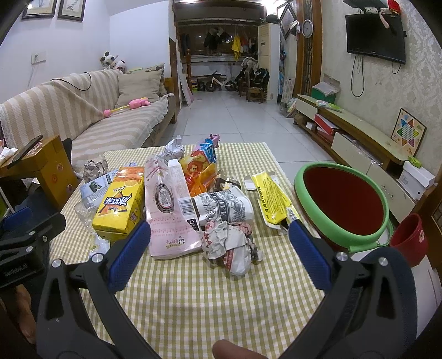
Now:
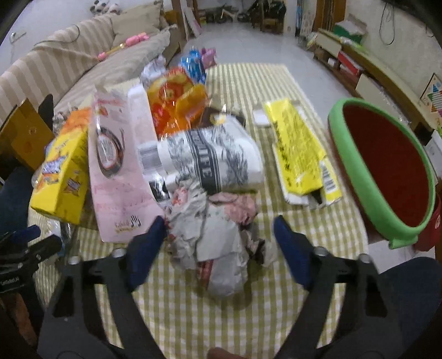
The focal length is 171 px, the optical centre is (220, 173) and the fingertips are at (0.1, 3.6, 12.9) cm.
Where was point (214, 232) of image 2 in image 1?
[233, 236]
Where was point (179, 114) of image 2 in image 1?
[201, 181]
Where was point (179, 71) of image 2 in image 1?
[200, 153]
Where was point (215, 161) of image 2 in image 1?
[228, 208]
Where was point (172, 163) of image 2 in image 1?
[204, 208]
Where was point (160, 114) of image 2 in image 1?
[188, 180]
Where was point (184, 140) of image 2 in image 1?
[208, 197]
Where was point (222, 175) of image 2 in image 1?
[231, 215]
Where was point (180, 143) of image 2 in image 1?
[207, 198]
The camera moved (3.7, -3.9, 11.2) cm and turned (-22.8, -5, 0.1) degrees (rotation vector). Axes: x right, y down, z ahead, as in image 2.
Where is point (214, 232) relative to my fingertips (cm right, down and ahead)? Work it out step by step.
Same point in image 1: (233, 236)
Lens distortion: too large to triangulate
Depth ≈ 9.4 cm
Right of the camera ≈ -0.3 cm
Down from the camera ≈ 3.4 cm
Offset = (right, down, depth) - fingertips = (-0.3, 3.4, 9.4) - (0.1, 3.6, 12.9) = (-0.4, -0.2, -3.5) cm
Would the fingertips close on that exact spot? maybe
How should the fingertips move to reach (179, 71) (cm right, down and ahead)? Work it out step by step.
Same point in image 1: (200, 153)
Lens distortion: too large to triangulate
Depth ≈ 16.9 cm
Right of the camera ≈ -4.7 cm
Down from the camera ≈ -11.9 cm
Offset = (right, down, depth) - fingertips = (-4.7, -11.9, 16.9) - (0.1, 3.6, 12.9) = (-4.8, -15.5, 4.0) cm
Would the fingertips close on that exact spot? no
